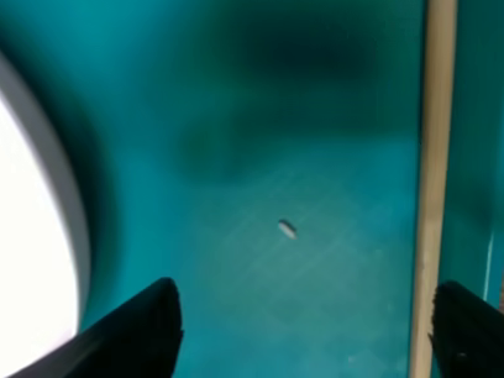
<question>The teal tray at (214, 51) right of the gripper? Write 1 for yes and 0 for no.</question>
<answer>0</answer>
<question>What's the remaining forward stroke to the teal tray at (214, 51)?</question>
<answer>about 0.041 m</answer>
